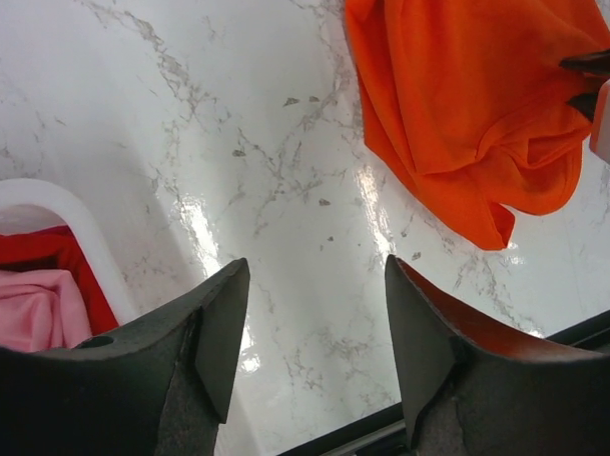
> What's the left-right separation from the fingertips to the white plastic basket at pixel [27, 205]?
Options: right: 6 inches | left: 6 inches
left: 6 inches
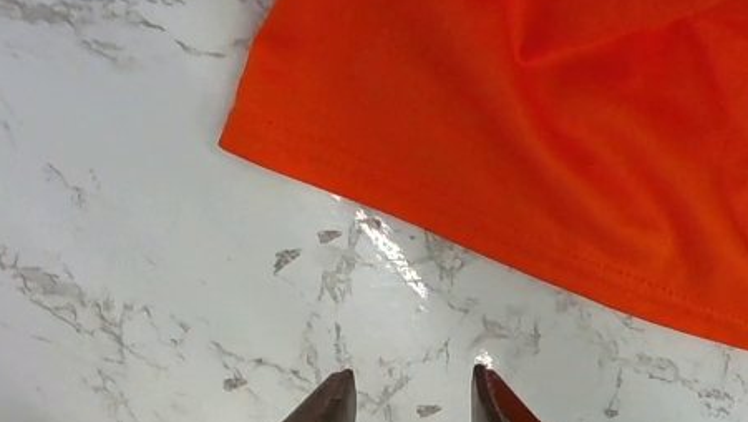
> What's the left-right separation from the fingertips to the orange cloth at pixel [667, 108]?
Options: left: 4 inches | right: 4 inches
right: 4 inches
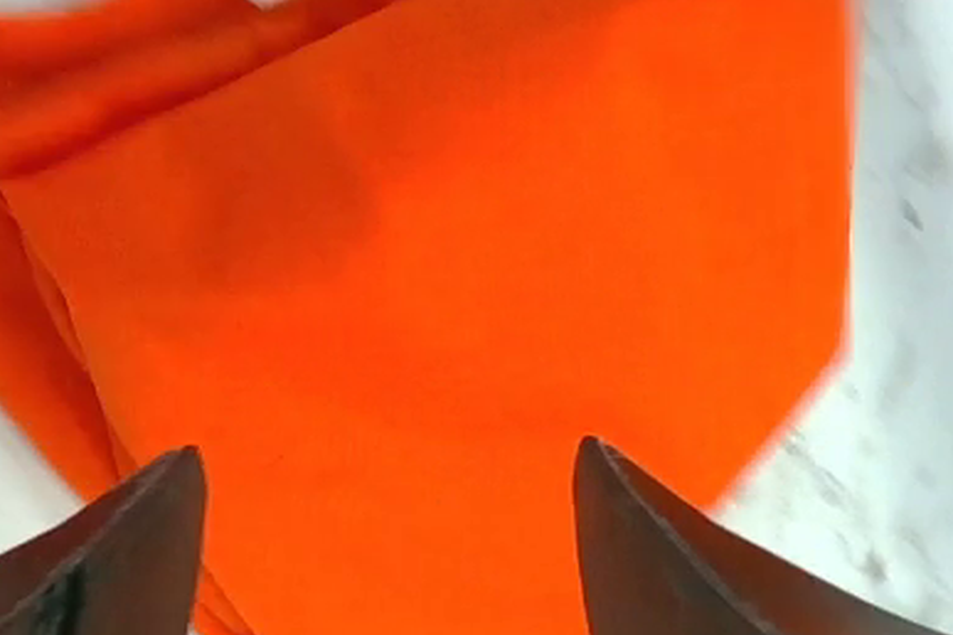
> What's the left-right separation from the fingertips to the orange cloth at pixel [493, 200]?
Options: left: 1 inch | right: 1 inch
right: 1 inch
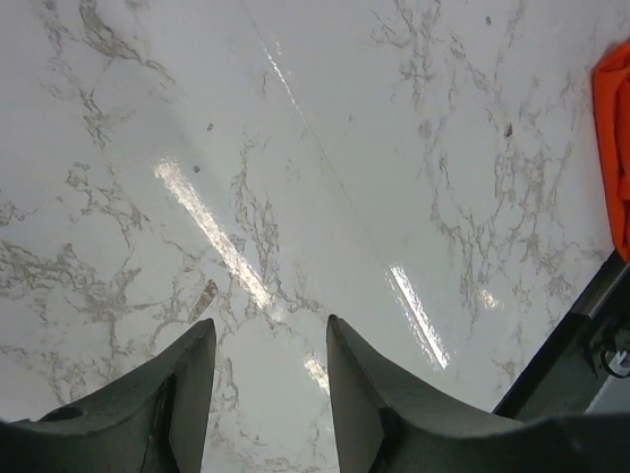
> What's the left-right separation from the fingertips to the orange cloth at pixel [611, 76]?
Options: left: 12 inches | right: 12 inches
right: 12 inches
